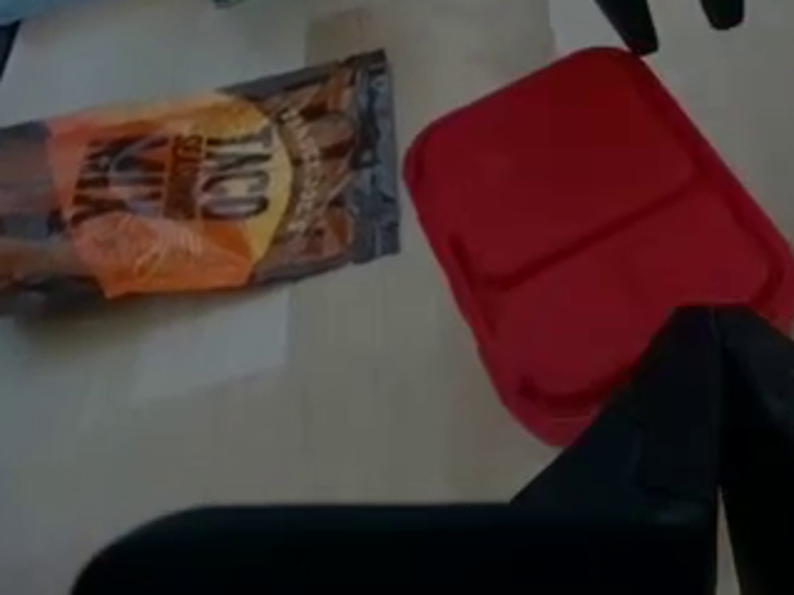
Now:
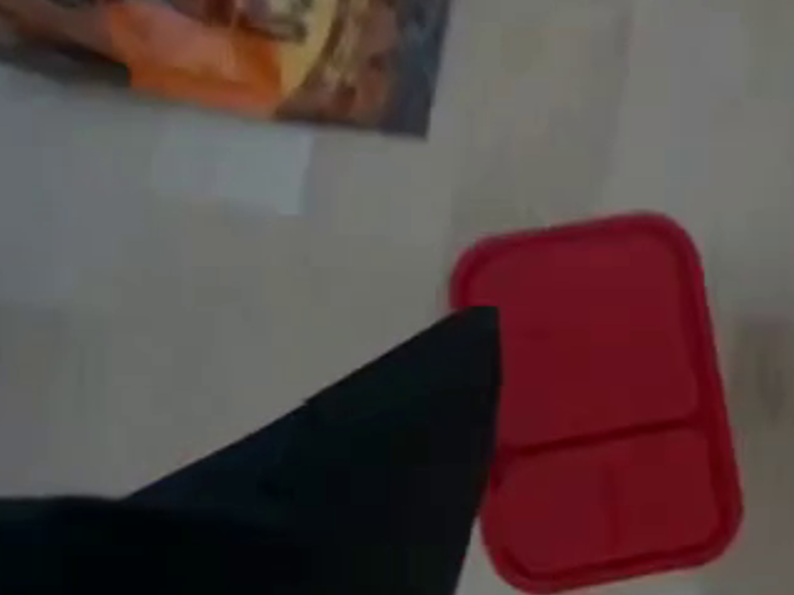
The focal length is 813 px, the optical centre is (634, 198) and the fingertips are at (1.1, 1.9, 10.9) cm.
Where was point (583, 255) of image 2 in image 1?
[532, 97]
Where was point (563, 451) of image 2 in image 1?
[561, 260]
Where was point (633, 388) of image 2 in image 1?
[620, 179]
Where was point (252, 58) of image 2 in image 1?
[219, 237]
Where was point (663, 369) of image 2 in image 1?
[648, 155]
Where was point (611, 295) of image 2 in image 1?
[570, 116]
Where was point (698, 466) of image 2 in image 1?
[721, 221]
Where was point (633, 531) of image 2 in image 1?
[671, 306]
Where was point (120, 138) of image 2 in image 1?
[102, 365]
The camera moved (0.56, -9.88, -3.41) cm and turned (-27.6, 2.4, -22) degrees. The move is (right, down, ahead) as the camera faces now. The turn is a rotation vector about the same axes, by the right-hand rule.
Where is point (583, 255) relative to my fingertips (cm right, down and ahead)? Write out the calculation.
Match in image 1: (532, 97)
Lens distortion: small
Corrected for the turn = (532, 97) rotated by (27.6, -2.4, 22) degrees = (614, -405)
Shift in y = -405 - 255 = -660 px
Pixels from centre = -405 - 198 = -603 px
Depth = (focal length × move down - pixels from centre × move ahead) / shift = (813 × (-9.88) - (-603) × (-3.41)) / (-660) = (-8032.44 - 2056.23) / (-660) = -10088.67 / (-660) = 15.3 cm
Right of the camera = (x - centre x) × depth / focal length = (583 - 634) × 15.3 / 813 = -1.0 cm
Down from the camera = (y - centre y) × depth / focal length = (255 - 198) × 15.3 / 813 = 1.1 cm
From the fingertips = (right, down, depth) - fingertips = (-1.0, 1.1, 15.3) - (1.1, 1.9, 10.9) = (-2.1, -0.8, 4.4) cm
Would the fingertips close on that exact spot? no
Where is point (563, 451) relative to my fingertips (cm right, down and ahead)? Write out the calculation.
Match in image 1: (561, 260)
Lens distortion: small
Corrected for the turn = (561, 260) rotated by (27.6, -2.4, 22) degrees = (579, -185)
Shift in y = -185 - 451 = -636 px
Pixels from centre = -185 - 198 = -383 px
Depth = (focal length × move down - pixels from centre × move ahead) / shift = (813 × (-9.88) - (-383) × (-3.41)) / (-636) = (-8032.44 - 1306.03) / (-636) = -9338.47 / (-636) = 14.7 cm
Right of the camera = (x - centre x) × depth / focal length = (563 - 634) × 14.7 / 813 = -1.3 cm
Down from the camera = (y - centre y) × depth / focal length = (451 - 198) × 14.7 / 813 = 4.6 cm
From the fingertips = (right, down, depth) - fingertips = (-1.3, 4.6, 14.7) - (1.1, 1.9, 10.9) = (-2.4, 2.7, 3.8) cm
Would the fingertips close on that exact spot? no
